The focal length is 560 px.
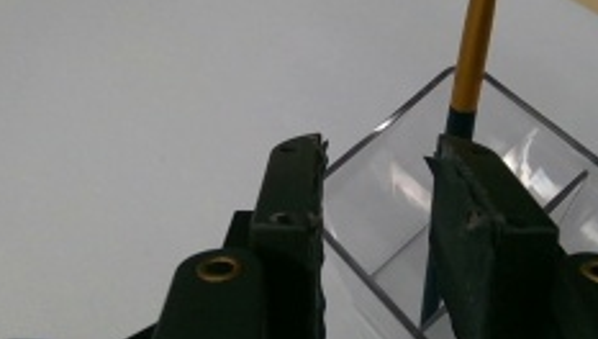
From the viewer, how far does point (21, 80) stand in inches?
12.58

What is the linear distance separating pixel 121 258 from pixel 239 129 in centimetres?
8.0

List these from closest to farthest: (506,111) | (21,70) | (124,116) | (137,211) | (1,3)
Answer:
1. (506,111)
2. (137,211)
3. (124,116)
4. (21,70)
5. (1,3)

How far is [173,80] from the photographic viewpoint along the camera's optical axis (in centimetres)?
29.6

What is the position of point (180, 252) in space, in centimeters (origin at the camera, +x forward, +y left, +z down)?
(25.0, 5.2, 3.7)

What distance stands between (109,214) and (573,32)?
0.790 ft

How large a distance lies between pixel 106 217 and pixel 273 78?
105mm

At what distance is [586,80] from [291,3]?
0.156 m

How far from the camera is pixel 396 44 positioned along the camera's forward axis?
27.7 centimetres

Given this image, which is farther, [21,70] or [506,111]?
[21,70]

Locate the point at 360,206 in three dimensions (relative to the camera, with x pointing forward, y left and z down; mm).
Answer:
(240, -27, 16)

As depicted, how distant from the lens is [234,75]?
289mm

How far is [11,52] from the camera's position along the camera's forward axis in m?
0.332

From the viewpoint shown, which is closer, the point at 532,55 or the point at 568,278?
the point at 568,278

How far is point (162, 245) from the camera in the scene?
0.254 metres

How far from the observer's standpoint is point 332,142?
25.9 centimetres

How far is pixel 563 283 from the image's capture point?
2.67 inches
